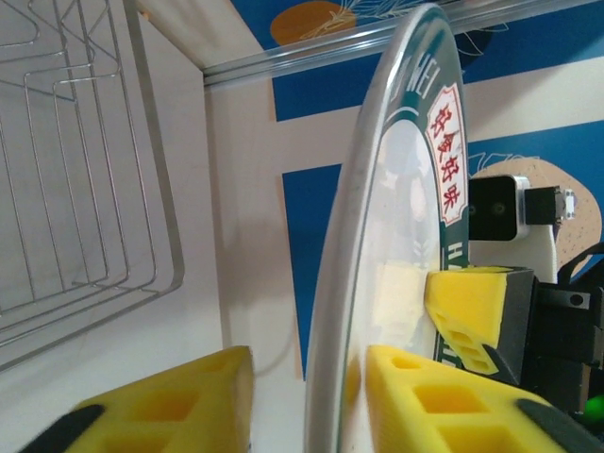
sensor-to-spot at pixel (536, 387) distance	0.186 m.
lens-to-spot at pixel (262, 116) distance	0.781 m.
the rack located at (76, 189) distance to camera	0.407 m.
farther from lens, the spot at pixel (412, 384) or the spot at pixel (2, 293)	The spot at pixel (2, 293).
estimated 3D distance, the spot at pixel (2, 293) to the spot at pixel (429, 408)	0.375 m.
the spot at pixel (429, 408) depth estimate	0.072 m.
farther target (the spot at pixel (25, 429), the spot at pixel (295, 32))	The spot at pixel (295, 32).
